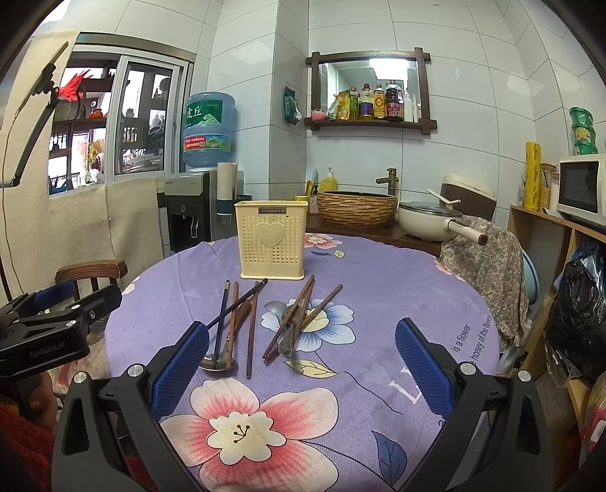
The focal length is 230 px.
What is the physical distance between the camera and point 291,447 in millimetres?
142

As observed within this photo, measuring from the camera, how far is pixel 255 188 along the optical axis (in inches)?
44.28

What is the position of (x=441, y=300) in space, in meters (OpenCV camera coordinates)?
(0.253, 0.083, 0.364)

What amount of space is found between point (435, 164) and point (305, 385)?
4.217 ft

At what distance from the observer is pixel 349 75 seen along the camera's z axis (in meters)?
1.099

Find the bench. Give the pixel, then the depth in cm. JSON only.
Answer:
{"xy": [398, 288], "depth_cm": 42.6}

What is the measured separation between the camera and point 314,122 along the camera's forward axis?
3.963ft

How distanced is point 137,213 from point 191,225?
0.989ft

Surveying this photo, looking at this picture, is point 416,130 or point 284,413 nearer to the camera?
point 284,413

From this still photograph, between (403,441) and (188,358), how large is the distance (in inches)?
7.22

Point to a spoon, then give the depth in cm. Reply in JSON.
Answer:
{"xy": [214, 361], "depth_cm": 23.2}

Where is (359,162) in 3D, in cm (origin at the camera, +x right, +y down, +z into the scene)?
(32.7, -53.7, 124.9)

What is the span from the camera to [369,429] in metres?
0.154

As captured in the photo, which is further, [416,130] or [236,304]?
[416,130]

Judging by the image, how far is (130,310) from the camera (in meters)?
0.317

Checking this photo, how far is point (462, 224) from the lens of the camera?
2.229 ft

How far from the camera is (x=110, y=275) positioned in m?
0.467

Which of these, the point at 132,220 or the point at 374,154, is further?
the point at 374,154

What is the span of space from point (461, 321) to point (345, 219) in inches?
27.93
